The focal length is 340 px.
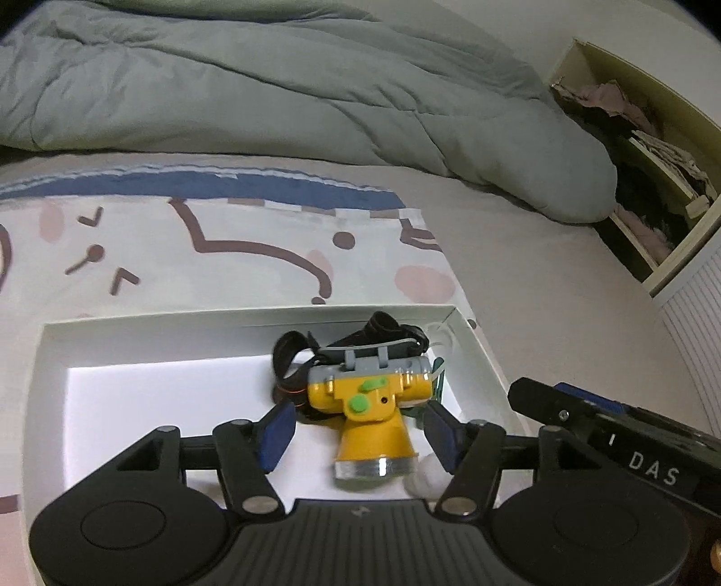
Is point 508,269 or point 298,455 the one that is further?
point 508,269

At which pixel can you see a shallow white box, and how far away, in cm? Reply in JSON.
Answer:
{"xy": [149, 336], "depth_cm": 18.4}

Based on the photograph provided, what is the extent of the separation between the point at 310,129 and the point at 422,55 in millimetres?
450

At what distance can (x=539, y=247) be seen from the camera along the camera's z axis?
58.9 cm

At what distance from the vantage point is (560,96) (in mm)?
884

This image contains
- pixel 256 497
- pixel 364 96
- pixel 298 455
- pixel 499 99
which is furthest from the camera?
pixel 499 99

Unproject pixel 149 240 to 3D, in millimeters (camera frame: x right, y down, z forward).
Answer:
(-177, -74, 238)

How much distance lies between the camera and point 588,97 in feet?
2.530

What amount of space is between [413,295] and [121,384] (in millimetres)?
270

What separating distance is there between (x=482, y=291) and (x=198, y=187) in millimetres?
365

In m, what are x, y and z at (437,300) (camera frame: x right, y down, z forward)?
(0.078, -0.029, 0.330)

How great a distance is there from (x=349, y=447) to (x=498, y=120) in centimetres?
72.3

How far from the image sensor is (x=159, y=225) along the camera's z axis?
247 mm

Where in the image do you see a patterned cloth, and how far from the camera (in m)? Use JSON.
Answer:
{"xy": [225, 239], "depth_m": 0.275}

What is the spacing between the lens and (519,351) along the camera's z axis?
1.237 feet

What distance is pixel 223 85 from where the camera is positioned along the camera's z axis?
1.149 feet

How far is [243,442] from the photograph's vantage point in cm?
8.8

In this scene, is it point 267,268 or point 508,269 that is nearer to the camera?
point 267,268

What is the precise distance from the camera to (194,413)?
0.194m

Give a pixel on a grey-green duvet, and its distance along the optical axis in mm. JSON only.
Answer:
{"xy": [271, 90], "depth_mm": 385}
